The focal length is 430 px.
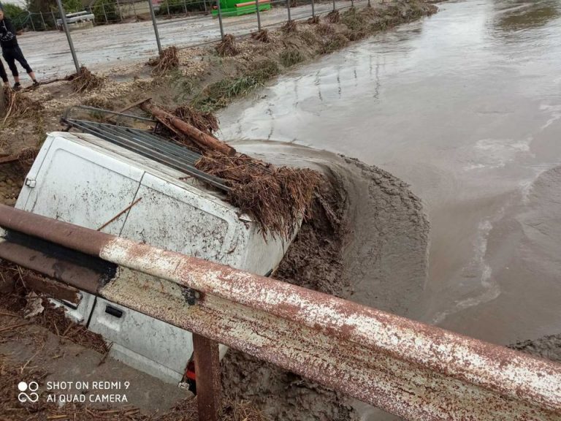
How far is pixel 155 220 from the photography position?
3.70 m

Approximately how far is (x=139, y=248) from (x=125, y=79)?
31.4ft

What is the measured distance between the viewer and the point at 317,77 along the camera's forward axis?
1298 cm

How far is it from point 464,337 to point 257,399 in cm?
258

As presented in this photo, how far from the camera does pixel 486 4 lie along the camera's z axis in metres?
24.6

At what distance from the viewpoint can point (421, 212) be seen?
6039 mm

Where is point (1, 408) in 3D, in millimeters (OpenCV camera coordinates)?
(-1613, 1145, 2498)

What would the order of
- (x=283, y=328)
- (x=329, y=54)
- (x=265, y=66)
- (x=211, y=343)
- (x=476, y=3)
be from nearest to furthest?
1. (x=283, y=328)
2. (x=211, y=343)
3. (x=265, y=66)
4. (x=329, y=54)
5. (x=476, y=3)

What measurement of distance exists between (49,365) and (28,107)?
6474mm

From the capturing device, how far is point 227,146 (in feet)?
17.5

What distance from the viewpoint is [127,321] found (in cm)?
351

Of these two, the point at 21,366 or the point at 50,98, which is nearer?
the point at 21,366

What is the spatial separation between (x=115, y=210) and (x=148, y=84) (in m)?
7.40

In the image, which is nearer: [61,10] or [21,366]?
[21,366]

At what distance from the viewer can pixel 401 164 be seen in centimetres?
727

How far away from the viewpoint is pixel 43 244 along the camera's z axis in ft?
8.58

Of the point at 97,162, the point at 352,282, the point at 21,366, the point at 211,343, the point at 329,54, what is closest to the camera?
the point at 211,343

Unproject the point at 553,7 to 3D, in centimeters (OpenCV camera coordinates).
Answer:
(1285, -955, 2039)

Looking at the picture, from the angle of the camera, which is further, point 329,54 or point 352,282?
point 329,54

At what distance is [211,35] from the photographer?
674 inches

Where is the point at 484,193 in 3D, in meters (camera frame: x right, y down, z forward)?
(2.96, -0.25, 6.27)

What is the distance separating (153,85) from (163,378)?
8.57 meters

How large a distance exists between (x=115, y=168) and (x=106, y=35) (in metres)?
21.2
